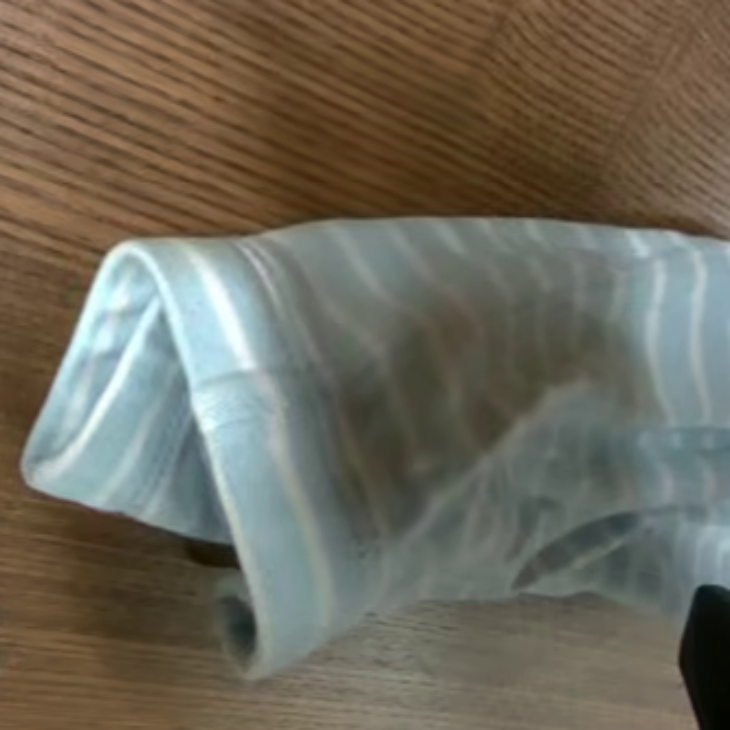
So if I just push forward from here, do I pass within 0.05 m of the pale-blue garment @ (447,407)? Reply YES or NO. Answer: YES
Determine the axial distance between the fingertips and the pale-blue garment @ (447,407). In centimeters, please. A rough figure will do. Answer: 6 cm
